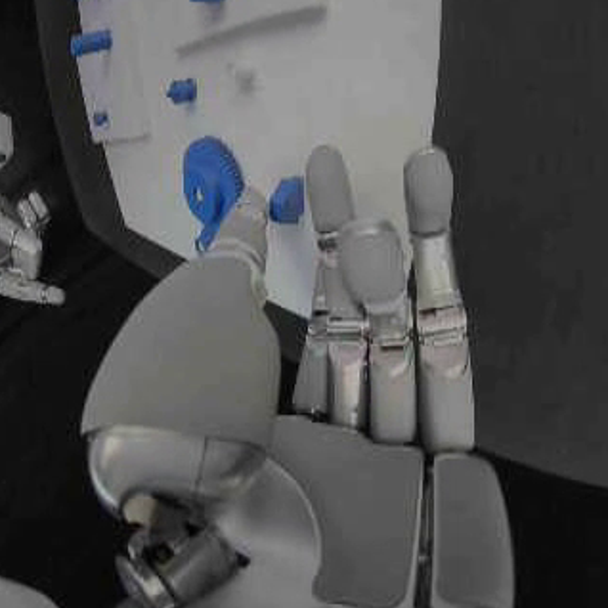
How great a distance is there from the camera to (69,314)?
830 millimetres

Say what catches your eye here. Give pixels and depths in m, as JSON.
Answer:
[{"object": "peg", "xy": [285, 199], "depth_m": 0.130}, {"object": "gear", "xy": [213, 173], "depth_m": 0.152}]

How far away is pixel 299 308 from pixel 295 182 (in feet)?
0.24

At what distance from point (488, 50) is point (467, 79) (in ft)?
0.05

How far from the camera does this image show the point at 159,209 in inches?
8.66

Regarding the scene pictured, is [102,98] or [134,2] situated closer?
[134,2]

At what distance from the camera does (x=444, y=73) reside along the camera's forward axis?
8.8cm

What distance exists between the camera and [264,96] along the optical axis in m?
0.12

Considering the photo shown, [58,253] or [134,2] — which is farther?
[58,253]

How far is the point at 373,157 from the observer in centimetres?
11.7

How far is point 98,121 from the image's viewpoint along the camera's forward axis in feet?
0.59

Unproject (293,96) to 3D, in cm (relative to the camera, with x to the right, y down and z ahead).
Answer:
(-0.4, -8.5, 11.7)

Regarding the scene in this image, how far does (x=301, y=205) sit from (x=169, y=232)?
0.15 meters

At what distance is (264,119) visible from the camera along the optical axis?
13.1cm

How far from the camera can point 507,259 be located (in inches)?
4.38

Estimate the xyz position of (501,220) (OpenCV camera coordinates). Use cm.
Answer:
(9.8, -3.0, 10.5)

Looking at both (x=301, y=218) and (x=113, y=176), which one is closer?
(x=301, y=218)

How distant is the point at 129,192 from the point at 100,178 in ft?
0.32
